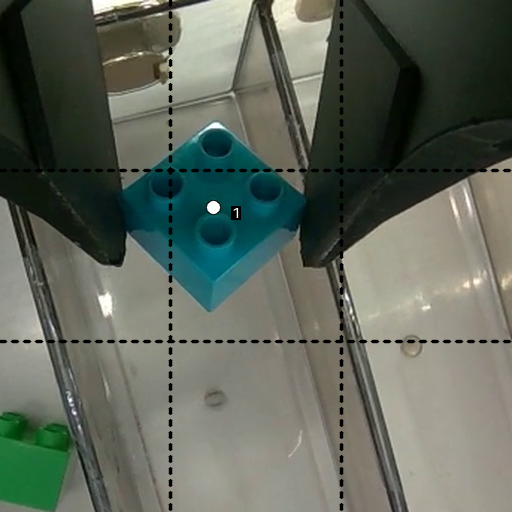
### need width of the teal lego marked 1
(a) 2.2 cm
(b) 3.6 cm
(b) 3.6 cm

